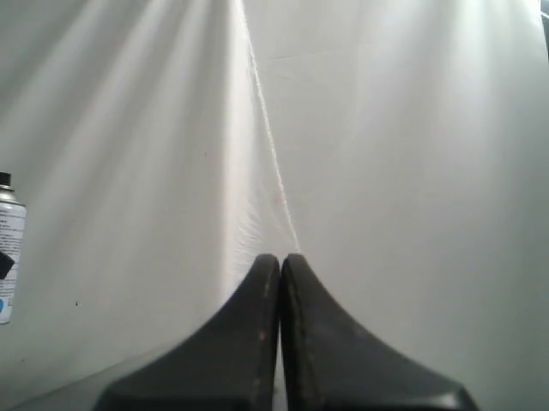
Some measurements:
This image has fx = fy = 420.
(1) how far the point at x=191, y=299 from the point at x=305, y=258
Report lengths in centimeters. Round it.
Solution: 23 cm.
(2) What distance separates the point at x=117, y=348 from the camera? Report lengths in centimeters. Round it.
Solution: 83 cm.
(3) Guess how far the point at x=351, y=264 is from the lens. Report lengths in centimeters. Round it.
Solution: 76 cm.
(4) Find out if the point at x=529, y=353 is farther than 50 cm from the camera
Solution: Yes.
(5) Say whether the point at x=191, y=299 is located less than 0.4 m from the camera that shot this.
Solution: No.
